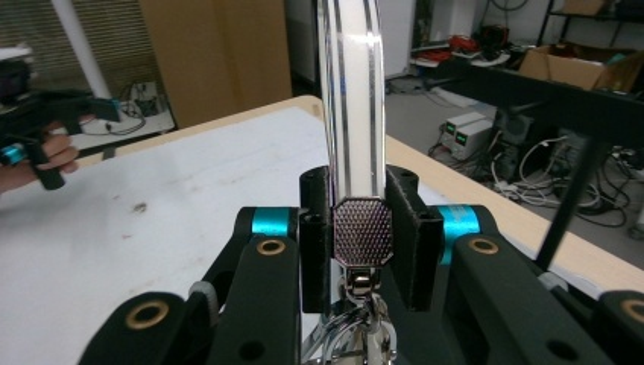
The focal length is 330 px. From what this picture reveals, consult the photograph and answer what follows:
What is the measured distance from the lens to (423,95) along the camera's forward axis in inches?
100.81

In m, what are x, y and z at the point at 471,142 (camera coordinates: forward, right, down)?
(1.650, 0.751, -0.199)

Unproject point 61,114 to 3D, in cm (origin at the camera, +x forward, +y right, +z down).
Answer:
(37.3, -29.6, -7.6)

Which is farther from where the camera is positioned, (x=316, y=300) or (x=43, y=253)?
(x=43, y=253)

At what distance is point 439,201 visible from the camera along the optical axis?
41.9 cm

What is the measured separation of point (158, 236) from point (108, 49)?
231.4 cm

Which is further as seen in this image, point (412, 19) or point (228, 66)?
point (412, 19)

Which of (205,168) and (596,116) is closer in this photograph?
(596,116)

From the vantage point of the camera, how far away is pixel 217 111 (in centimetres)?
201.2

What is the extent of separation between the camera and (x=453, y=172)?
0.504 meters

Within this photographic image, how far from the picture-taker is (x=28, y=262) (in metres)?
0.369

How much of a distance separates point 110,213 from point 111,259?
93 millimetres

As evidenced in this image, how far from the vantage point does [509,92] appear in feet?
0.744

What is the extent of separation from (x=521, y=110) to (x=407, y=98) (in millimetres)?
2442

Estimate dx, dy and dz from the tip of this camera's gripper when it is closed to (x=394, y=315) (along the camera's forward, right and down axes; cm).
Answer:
(17.8, 5.5, 11.1)

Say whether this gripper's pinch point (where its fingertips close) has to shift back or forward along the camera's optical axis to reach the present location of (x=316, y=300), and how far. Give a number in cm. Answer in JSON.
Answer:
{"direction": "back", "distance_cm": 3.0}

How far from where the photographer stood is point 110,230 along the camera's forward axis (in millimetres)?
406

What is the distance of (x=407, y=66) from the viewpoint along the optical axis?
262.2cm

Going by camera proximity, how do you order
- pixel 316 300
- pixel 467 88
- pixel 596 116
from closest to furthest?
pixel 316 300, pixel 596 116, pixel 467 88

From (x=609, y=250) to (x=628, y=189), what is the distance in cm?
47.9

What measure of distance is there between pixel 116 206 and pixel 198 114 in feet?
5.399

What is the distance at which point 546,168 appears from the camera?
62.53 inches

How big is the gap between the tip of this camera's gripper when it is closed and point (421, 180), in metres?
0.403

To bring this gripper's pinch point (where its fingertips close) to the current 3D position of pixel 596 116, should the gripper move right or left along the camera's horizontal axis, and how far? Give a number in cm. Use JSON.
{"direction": "right", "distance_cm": 15.1}

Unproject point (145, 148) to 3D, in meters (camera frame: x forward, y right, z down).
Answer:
(0.614, -0.330, -0.063)

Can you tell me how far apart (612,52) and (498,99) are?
2.502 metres

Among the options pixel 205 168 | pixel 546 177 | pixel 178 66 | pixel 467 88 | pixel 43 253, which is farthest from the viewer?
pixel 178 66
